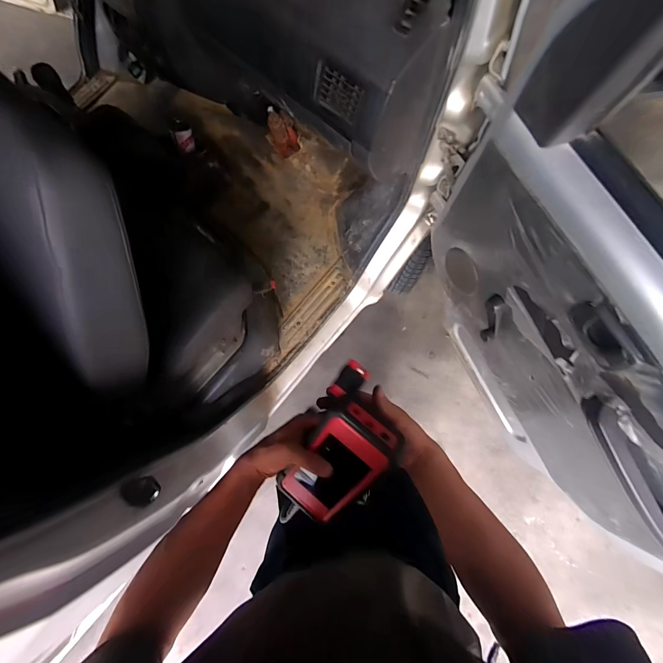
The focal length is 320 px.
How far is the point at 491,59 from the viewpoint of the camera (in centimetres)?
49.6

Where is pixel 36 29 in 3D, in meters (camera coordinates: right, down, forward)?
(-1.271, -1.303, 1.357)

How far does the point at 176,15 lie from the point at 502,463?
1.844 m

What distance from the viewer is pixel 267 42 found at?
547 mm

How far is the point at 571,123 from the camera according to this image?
0.400m

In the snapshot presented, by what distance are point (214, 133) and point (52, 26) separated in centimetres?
91.6

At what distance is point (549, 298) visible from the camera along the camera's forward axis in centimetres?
54.7

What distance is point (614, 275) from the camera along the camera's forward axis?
43.5cm

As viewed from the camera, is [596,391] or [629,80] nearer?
[629,80]

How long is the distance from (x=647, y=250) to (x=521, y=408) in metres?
0.508

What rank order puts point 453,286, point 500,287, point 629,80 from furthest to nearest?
point 453,286, point 500,287, point 629,80

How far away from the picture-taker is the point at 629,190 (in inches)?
15.65

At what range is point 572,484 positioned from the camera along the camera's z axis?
73.3 centimetres

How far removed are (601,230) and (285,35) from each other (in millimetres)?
563

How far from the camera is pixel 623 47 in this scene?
0.314 metres

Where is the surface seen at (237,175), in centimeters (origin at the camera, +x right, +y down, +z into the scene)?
(-34.6, -57.5, 116.1)

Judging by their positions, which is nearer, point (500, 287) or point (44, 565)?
point (44, 565)

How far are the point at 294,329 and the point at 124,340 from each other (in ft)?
1.987

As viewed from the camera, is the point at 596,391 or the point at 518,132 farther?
the point at 596,391

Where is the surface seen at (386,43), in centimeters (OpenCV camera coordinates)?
(7.7, -40.6, 44.5)

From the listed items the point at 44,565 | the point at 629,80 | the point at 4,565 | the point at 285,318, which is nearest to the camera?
the point at 629,80

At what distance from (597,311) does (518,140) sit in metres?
0.278

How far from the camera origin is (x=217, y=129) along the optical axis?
3.920 feet
